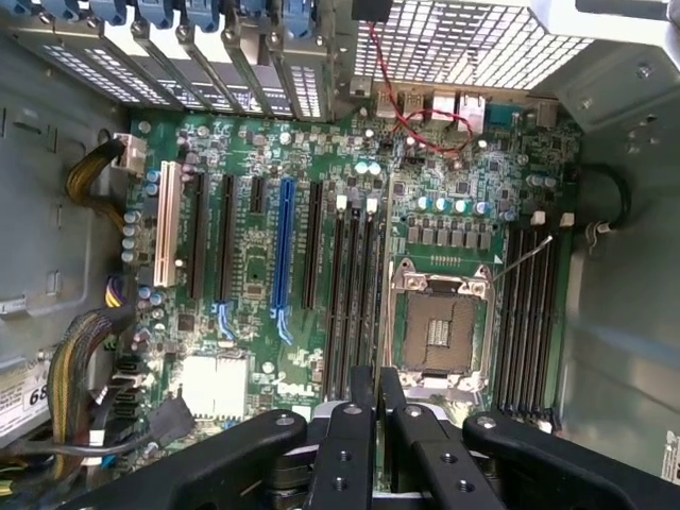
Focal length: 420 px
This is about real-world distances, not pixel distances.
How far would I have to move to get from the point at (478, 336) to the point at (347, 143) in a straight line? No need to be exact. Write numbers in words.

Seventeen centimetres

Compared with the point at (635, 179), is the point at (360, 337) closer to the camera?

Nope

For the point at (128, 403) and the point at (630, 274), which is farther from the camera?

The point at (128, 403)

